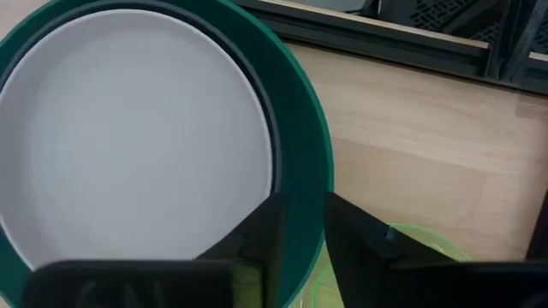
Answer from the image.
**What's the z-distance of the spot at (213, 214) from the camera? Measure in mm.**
169 millimeters

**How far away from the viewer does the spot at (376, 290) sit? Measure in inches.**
2.4 inches

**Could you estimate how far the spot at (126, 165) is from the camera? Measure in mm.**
179 millimeters

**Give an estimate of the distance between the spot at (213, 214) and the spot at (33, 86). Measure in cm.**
14.4 centimeters

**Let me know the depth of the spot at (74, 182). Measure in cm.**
18.2 centimeters

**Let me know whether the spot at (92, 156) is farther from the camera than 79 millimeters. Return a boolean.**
true

